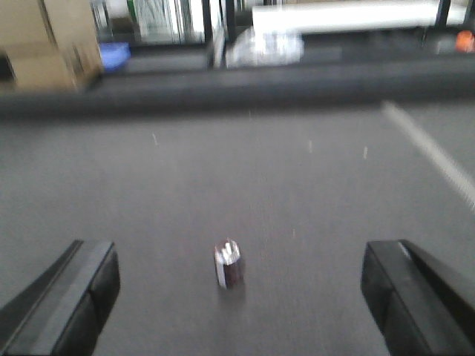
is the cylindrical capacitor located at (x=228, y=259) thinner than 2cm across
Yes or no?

no

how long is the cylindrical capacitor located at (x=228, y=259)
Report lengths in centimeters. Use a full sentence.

Physically, the cylindrical capacitor located at (x=228, y=259) is about 5.1cm in length.

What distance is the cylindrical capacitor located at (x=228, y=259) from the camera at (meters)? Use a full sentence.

From the lens, the cylindrical capacitor located at (x=228, y=259) is about 0.395m away.

